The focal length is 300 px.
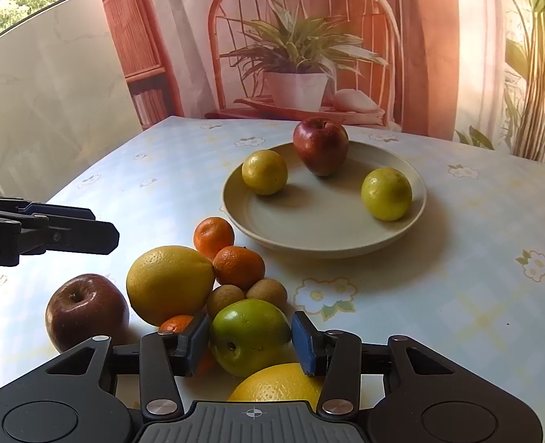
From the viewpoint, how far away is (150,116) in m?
0.782

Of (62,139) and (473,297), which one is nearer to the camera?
(473,297)

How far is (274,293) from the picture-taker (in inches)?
7.51

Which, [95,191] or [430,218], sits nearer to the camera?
[430,218]

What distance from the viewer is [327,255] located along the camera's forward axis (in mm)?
210

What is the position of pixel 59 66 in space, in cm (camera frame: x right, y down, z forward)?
(-69.9, -55.2, 71.9)

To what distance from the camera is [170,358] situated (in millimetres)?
89

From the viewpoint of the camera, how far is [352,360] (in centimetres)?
7.6

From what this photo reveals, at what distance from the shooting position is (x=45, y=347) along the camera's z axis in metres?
0.188

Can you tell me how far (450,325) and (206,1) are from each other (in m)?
0.692

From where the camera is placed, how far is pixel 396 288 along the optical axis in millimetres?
203

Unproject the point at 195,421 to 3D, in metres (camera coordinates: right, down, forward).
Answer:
(-0.015, 0.040, 0.048)

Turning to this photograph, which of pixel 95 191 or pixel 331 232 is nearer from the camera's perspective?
pixel 331 232

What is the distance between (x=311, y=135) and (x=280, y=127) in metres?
0.195

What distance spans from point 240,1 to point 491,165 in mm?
536

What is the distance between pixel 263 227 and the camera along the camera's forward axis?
0.891 ft

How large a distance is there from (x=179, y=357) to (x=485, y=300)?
0.703ft
